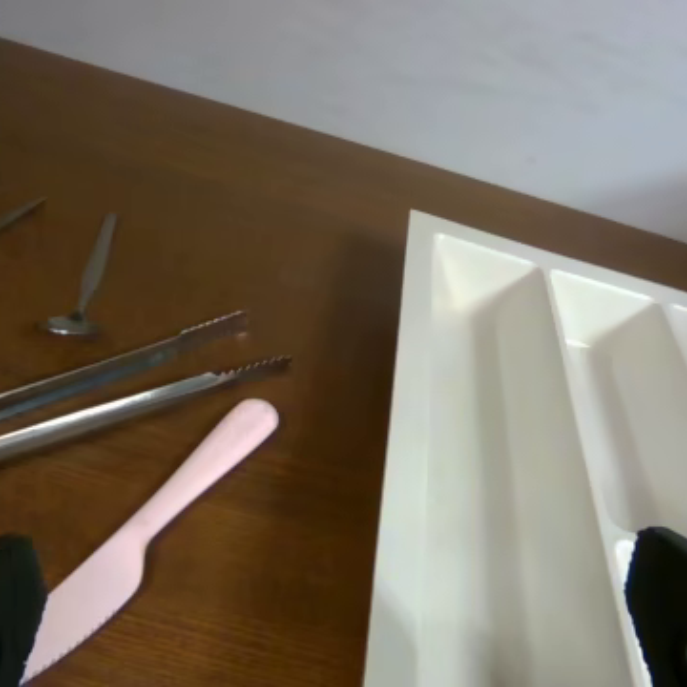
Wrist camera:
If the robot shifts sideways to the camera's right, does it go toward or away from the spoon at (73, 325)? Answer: Away from.
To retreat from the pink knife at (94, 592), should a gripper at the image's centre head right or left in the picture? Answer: Right.
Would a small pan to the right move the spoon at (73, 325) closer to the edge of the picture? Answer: Yes.
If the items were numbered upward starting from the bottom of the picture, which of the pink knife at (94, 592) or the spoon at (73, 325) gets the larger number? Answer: The spoon.
